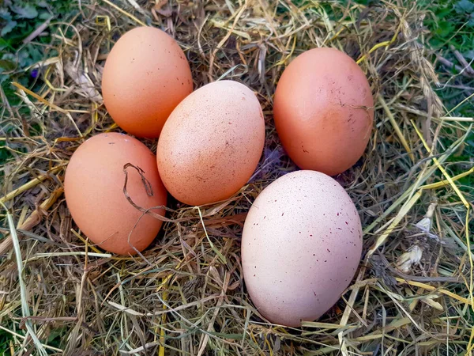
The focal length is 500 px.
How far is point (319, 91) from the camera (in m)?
0.204
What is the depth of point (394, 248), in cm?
21.1
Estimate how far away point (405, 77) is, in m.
0.241
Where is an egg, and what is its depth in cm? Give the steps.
Location: (300, 248)
Edges: (283, 323), (316, 172)
Apparent size = √((316 − 283)² + (323 − 172)²) = 155 px
Real size ≈ 5.7 cm
Depth = focal length × real size ÷ apparent size = 500 × 5.7 ÷ 155 = 18.4 cm
